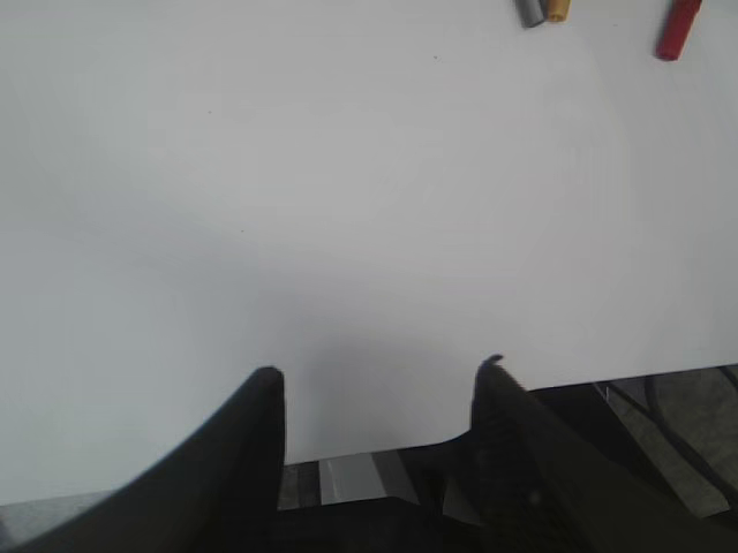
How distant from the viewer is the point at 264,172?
1.006 ft

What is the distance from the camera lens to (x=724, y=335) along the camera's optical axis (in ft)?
1.181

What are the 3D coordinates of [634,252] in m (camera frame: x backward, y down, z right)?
(-0.346, -0.003, 0.161)

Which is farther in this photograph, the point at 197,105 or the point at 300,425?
the point at 300,425

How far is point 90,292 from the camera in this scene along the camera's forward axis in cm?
29.8

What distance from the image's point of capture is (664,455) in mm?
1214

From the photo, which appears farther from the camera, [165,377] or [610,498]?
[165,377]

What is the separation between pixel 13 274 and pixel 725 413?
1.437 m

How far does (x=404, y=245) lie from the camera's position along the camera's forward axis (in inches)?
12.70

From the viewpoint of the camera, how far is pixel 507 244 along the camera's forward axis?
333mm

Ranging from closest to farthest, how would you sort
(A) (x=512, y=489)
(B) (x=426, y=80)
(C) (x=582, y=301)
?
1. (A) (x=512, y=489)
2. (B) (x=426, y=80)
3. (C) (x=582, y=301)

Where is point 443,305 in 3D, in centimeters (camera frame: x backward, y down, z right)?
(-32.9, 2.8, 4.3)

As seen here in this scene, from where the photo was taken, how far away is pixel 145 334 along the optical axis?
30.4 centimetres

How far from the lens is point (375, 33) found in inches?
12.21

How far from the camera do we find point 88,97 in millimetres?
290

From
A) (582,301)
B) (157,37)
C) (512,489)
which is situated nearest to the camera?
(512,489)

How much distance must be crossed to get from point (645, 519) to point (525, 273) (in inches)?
10.87

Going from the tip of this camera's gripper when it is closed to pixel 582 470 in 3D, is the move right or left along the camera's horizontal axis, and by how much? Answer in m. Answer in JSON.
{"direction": "right", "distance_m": 0.027}

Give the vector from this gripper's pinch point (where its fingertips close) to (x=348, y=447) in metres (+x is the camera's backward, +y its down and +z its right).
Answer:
(-0.208, 0.077, -0.014)

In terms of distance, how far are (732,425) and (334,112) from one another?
53.98 inches

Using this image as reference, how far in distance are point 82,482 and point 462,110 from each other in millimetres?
291

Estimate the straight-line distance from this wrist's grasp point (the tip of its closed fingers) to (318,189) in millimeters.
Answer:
206

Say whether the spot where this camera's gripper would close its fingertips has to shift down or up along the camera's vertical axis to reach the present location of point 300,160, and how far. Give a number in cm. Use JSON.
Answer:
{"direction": "up", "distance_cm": 8.5}

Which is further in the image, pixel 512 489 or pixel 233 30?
pixel 233 30

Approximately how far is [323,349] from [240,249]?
0.073 metres

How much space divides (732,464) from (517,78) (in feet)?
4.456

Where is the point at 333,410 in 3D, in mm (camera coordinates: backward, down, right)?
(-324, 87, -20)
